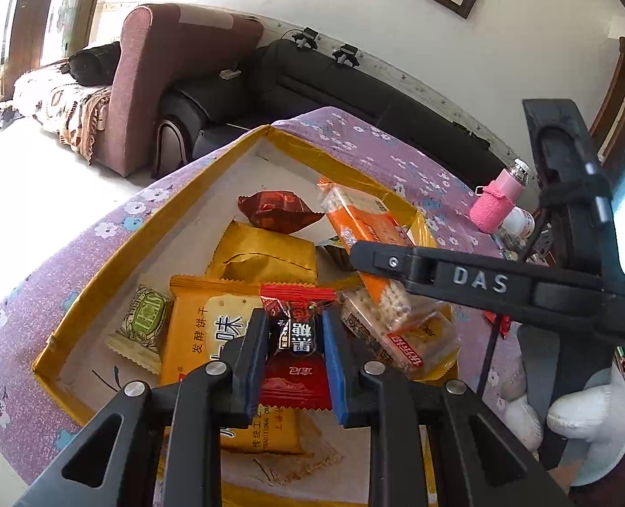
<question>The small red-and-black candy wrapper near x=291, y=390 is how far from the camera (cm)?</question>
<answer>9.9 cm</answer>
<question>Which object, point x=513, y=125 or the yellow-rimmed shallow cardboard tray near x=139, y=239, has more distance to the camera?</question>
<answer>Point x=513, y=125</answer>
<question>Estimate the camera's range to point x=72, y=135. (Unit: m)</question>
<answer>0.977 m</answer>
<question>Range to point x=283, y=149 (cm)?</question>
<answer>29.9 cm</answer>
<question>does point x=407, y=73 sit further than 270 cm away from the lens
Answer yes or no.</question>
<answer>No</answer>
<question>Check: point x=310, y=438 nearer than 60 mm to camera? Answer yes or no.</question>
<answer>No</answer>
